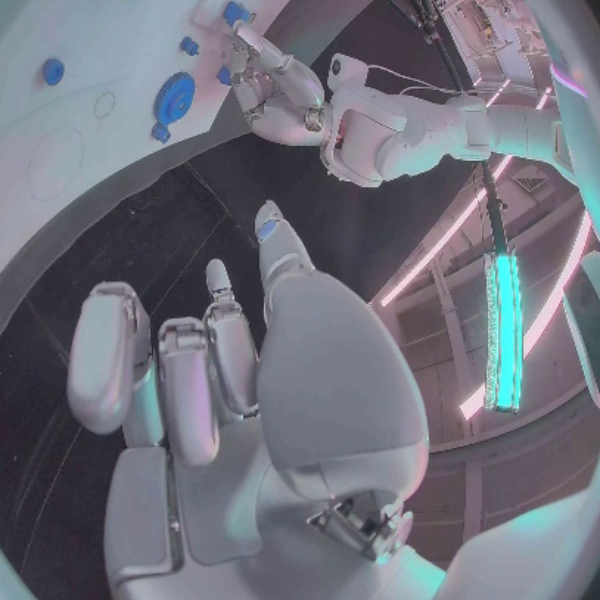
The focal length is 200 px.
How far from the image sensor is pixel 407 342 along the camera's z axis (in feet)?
9.622

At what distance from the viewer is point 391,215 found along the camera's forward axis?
116.1cm

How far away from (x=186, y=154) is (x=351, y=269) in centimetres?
111.9

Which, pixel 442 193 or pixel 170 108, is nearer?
pixel 170 108

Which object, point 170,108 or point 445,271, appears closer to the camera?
point 170,108

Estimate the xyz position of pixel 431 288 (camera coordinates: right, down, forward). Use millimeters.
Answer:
(2228, -153, 3008)

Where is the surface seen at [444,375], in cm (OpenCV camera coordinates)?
(206.8, 84.1, 237.7)

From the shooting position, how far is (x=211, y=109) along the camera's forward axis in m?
0.280

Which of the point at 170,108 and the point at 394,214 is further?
the point at 394,214

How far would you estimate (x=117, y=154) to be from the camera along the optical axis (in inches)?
5.83

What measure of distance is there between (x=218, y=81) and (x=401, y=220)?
4.075 ft

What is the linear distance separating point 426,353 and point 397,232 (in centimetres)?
219.7

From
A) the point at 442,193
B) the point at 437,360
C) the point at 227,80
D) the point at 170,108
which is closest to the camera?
the point at 170,108

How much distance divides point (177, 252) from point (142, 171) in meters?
0.616

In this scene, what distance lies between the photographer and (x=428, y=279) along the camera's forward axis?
306.7 cm

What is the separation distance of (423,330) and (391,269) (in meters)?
2.020

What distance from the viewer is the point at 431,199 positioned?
1.137 metres

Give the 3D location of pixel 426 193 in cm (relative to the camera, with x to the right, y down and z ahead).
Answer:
(85.2, -55.1, 111.7)

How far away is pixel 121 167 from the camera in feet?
0.561

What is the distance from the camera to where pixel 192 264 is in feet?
2.660

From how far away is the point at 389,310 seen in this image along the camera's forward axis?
3134mm

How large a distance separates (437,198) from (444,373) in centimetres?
216.5

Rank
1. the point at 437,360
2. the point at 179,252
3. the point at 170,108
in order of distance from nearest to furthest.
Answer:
1. the point at 170,108
2. the point at 179,252
3. the point at 437,360
